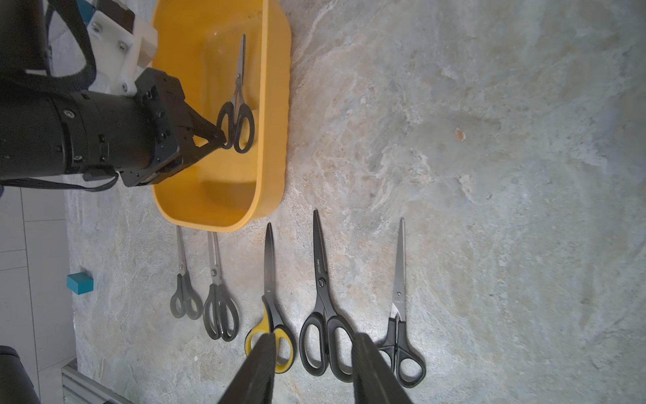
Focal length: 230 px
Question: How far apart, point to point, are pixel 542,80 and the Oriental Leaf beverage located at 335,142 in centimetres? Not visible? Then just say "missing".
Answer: missing

Question: Is the separation between the teal block and the camera under 80 cm? Return a boolean. Not visible? Then just say "missing".
Answer: True.

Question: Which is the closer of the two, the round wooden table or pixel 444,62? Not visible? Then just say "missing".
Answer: missing

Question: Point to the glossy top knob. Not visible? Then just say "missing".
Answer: missing

Question: Find the mustard-yellow storage box. Give the pixel, then the depth in centimetres. Not visible? Then just say "missing".
Answer: 276,105, 22.5 cm

